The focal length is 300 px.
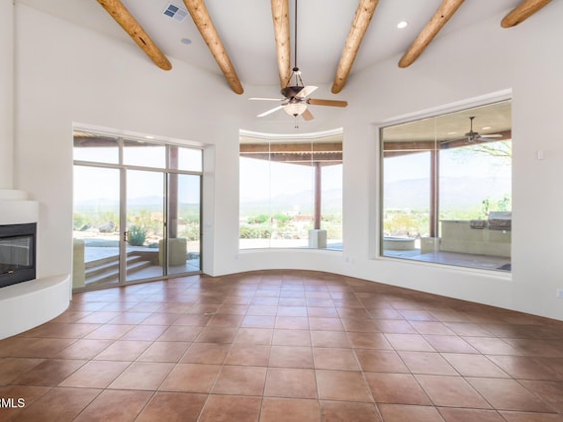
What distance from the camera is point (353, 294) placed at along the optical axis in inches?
200

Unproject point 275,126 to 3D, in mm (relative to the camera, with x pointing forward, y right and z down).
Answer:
(6804, -145, -1935)

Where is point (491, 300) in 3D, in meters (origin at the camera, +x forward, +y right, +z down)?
(4.55, 3.14, 1.35)

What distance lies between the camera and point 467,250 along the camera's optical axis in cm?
503

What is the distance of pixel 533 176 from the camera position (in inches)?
164

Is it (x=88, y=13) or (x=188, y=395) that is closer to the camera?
(x=188, y=395)

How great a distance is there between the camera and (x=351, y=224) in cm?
628

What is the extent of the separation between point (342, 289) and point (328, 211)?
212 cm

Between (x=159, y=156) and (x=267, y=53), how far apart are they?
281cm

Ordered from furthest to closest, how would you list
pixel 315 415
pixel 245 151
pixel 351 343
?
pixel 245 151 > pixel 351 343 > pixel 315 415

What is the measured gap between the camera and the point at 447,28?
4790mm

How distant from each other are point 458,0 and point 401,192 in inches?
123

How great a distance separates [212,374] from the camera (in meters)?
2.58

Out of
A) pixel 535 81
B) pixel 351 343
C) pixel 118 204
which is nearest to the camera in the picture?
pixel 351 343

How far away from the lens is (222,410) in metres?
2.12

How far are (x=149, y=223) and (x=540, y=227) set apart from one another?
245 inches

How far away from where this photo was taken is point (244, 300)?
461 centimetres

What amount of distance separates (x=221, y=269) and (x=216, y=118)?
3187 millimetres

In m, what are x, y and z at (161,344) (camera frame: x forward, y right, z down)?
(3.11, -1.28, 1.42)

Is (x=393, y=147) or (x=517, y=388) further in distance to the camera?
(x=393, y=147)

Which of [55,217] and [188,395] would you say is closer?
[188,395]

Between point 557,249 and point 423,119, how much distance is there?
9.34 ft

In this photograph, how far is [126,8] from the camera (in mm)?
3953
